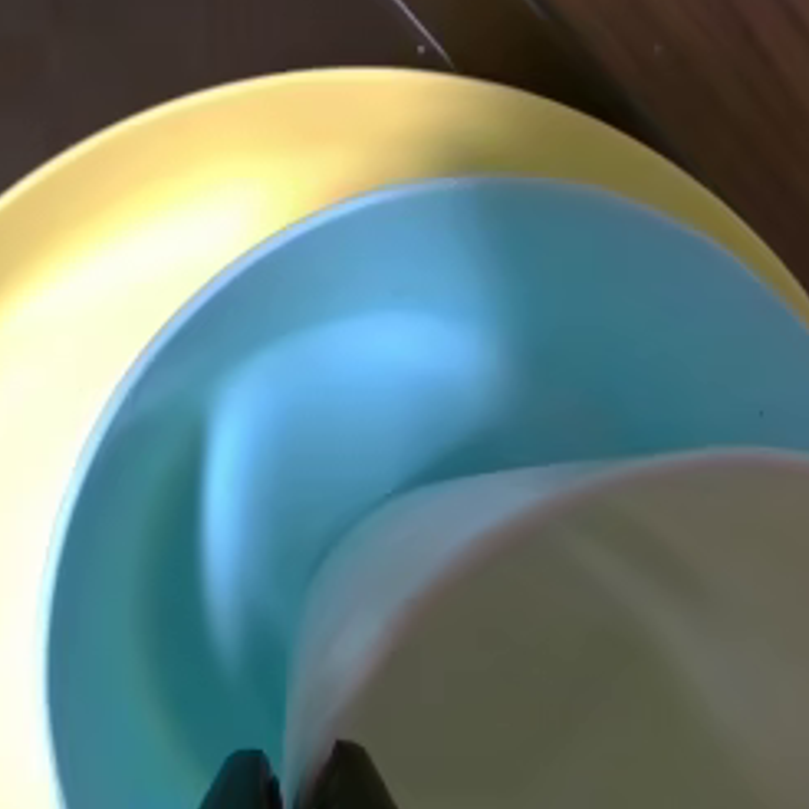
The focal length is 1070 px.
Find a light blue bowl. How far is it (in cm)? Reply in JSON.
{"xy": [488, 323], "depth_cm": 16.4}
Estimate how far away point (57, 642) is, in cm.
12.5
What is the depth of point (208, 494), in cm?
16.2
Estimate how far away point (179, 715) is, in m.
0.154
